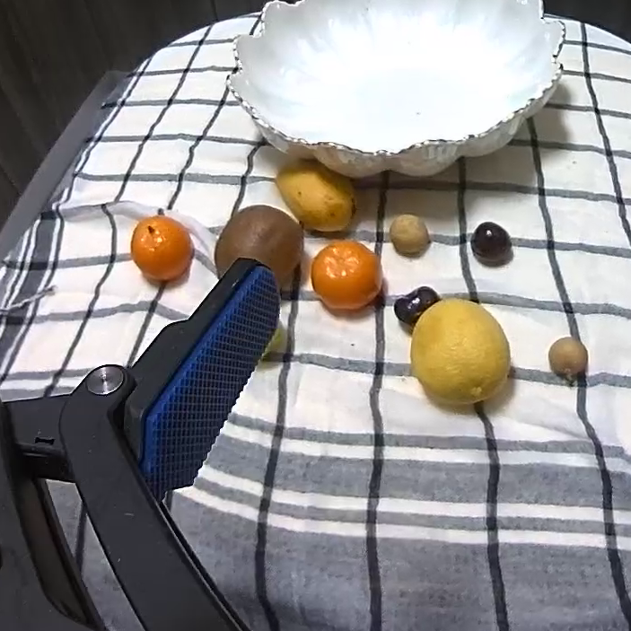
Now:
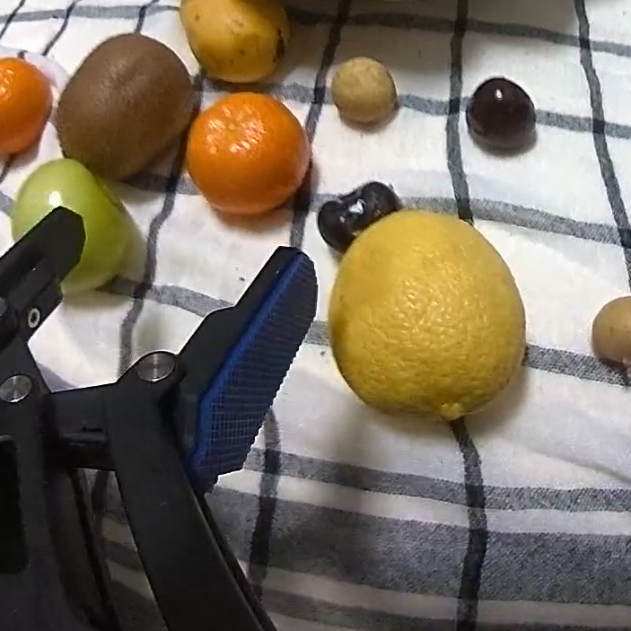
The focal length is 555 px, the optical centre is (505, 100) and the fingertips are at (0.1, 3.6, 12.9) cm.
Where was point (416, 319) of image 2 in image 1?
[458, 345]
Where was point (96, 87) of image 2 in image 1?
[247, 239]
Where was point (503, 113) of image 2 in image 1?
[492, 242]
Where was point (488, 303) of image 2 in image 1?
[492, 339]
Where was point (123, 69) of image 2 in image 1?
[265, 229]
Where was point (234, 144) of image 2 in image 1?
[344, 271]
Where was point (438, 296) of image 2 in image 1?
[467, 335]
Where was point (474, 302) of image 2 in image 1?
[485, 337]
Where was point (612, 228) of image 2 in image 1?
[559, 303]
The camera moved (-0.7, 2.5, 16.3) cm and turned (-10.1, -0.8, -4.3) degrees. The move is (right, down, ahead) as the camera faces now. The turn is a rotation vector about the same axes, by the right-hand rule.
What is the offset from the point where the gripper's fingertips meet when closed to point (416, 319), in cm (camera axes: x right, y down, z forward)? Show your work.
Same point in image 1: (458, 345)
Lens distortion: too large to triangulate
Depth ≈ 12.4 cm
Right of the camera ≈ -2.1 cm
Down from the camera ≈ 5.2 cm
Offset = (right, down, depth) - fingertips = (-2.1, 5.2, 12.4) - (0.1, 3.6, 12.9) = (-2.2, 1.6, -0.5) cm
Between the fingers? maybe
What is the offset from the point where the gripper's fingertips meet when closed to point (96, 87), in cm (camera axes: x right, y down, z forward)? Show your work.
Same point in image 1: (247, 239)
Lens distortion: too large to triangulate
Depth ≈ 17.0 cm
Right of the camera ≈ -15.7 cm
Down from the camera ≈ -0.5 cm
Offset = (right, down, depth) - fingertips = (-15.7, -0.5, 17.0) - (0.1, 3.6, 12.9) = (-15.8, -4.1, 4.1) cm
Between the fingers? no
